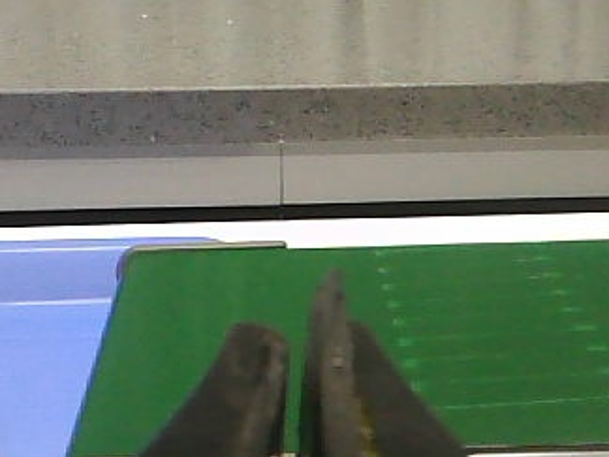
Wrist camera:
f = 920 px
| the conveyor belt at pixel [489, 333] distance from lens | 38 centimeters |
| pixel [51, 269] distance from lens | 53 centimeters |
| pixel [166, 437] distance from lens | 9 centimeters |
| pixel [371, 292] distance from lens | 41 centimeters |
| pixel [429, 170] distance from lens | 63 centimeters |
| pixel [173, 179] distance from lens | 63 centimeters |
